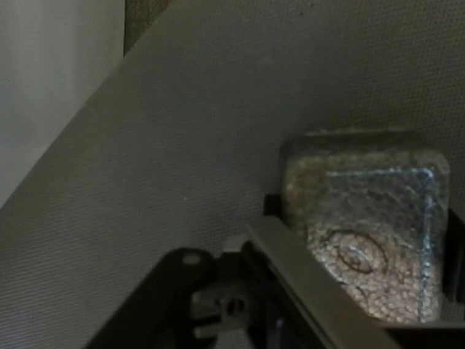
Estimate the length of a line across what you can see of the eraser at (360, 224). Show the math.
True size ~ 4.9 cm
Edge pixels: (286, 222), (446, 227)
Size in pixels = sqrt((446 - 286)**2 + (227 - 222)**2) = 160 px
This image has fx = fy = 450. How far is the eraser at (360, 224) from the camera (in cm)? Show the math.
Depth = focal length * true size / size in pixels = 450 * 4.9 / 160 = 13.8 cm
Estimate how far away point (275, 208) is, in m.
0.153
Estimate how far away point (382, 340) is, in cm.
7.6
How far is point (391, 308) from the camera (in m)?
0.144
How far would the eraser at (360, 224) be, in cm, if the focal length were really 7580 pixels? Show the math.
Depth = focal length * true size / size in pixels = 7580 * 4.9 / 160 = 232.1 cm
